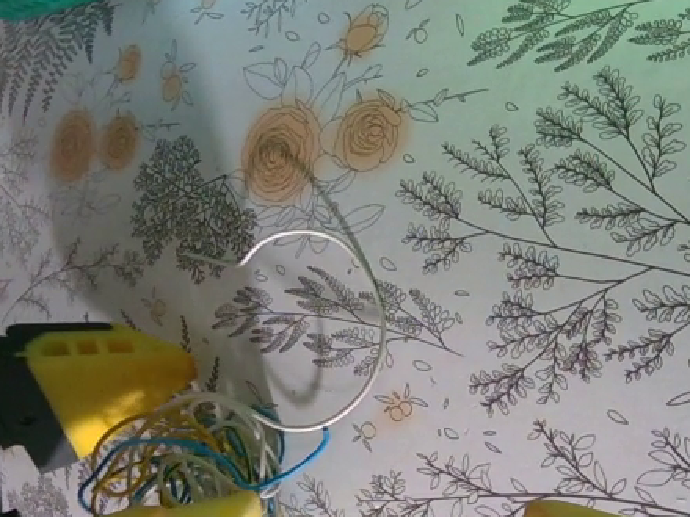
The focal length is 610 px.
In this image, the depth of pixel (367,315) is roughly twenty-one centimetres.
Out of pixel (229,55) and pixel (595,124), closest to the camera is pixel (595,124).
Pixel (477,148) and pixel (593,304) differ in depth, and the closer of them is pixel (593,304).
